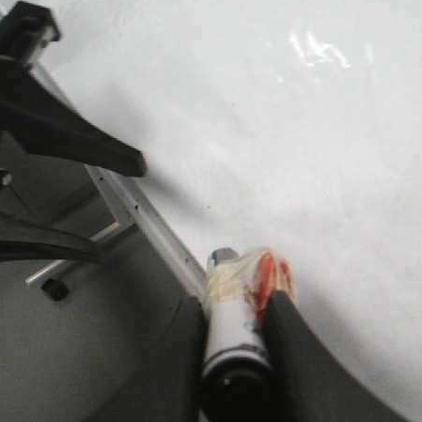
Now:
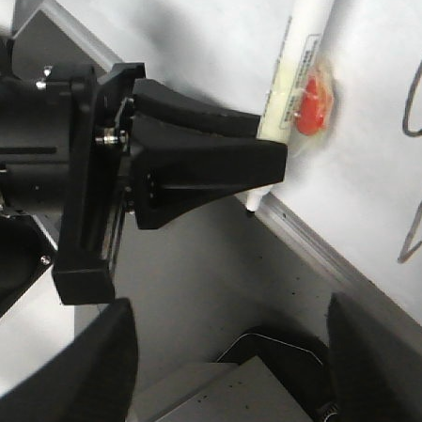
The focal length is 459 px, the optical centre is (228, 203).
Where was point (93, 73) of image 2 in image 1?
moved
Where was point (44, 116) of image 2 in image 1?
moved
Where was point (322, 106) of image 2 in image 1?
moved
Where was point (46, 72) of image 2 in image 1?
moved
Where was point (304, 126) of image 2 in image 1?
moved
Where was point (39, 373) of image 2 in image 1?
on the gripper
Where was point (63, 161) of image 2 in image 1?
moved
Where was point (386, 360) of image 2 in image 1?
on the gripper
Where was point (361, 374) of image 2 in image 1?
on the gripper
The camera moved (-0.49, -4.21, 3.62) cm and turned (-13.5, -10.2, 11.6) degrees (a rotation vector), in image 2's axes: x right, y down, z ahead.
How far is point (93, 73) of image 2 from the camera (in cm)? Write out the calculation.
In image 1: it moved, so can't triangulate
Estimated depth ≈ 19.8 cm
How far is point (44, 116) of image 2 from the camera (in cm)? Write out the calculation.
In image 1: it moved, so can't triangulate
Estimated depth ≈ 18.5 cm
